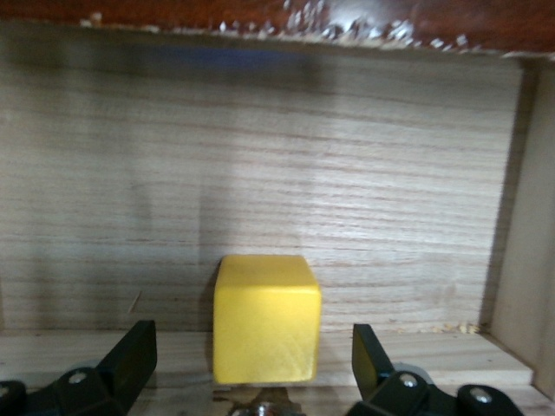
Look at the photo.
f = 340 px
pixel 326,43 z distance from camera	98 millimeters
pixel 489,373 to pixel 404,32 straight line	184 millimeters
Euclidean pixel 327,324–pixel 502,337	110 millimeters
camera depth of pixel 404,32	95 millimeters
depth to pixel 169,242	189 millimeters
distance from camera to pixel 502,337	207 millimeters
distance between pixel 99,166 and pixel 326,43	140 millimeters
